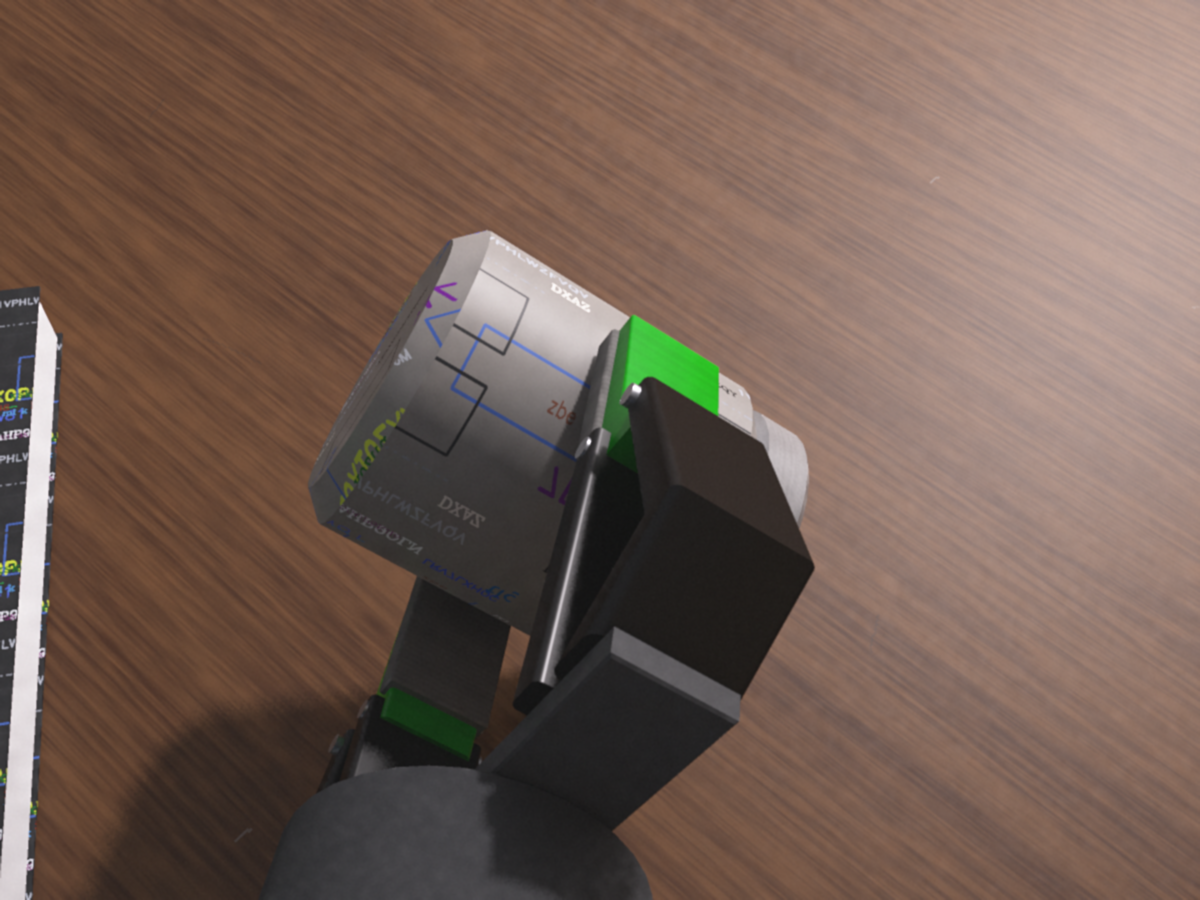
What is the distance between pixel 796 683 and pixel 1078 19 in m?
0.327

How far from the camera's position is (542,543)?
27.5 cm

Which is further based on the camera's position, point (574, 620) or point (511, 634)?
point (511, 634)

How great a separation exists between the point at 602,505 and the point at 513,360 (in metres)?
0.054

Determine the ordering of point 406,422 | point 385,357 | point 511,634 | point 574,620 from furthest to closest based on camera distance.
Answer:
point 511,634
point 385,357
point 406,422
point 574,620

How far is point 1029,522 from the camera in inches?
15.61

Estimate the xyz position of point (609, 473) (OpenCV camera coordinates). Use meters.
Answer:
(0.002, 0.004, 0.233)

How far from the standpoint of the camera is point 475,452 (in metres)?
0.267

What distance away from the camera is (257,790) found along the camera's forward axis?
1.125 feet

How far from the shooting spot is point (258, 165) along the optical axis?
0.475 metres

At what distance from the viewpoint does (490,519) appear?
0.273 meters

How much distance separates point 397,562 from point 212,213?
220 mm

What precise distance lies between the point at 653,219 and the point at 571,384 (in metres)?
0.205

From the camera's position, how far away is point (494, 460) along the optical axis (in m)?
0.268

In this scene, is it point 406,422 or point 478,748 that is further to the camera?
point 478,748

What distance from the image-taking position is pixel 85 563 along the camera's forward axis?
1.247 ft

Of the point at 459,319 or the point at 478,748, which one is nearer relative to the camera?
the point at 459,319

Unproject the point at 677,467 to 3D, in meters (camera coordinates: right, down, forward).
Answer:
(0.012, 0.003, 0.196)

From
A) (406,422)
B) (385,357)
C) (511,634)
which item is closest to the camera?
(406,422)

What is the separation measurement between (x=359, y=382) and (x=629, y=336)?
0.275 feet

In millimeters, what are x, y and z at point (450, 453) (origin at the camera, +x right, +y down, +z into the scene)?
(-30, 1, 266)

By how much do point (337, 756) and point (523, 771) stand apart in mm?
108

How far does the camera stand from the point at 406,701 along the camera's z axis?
0.292m
